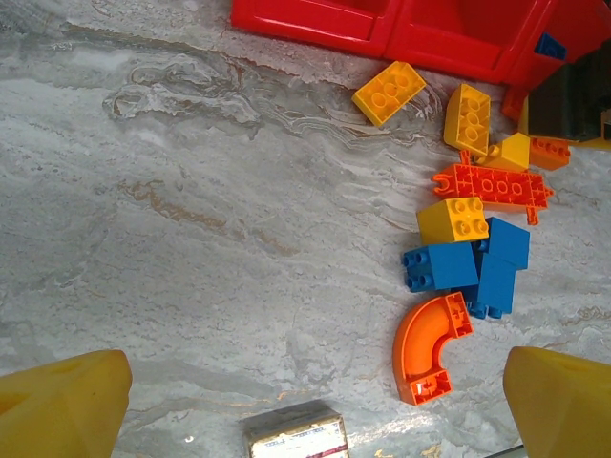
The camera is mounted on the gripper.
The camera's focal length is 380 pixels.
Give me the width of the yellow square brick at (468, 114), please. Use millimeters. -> Approximately 37 mm.
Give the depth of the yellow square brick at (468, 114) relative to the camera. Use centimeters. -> It's about 31.9 cm away.
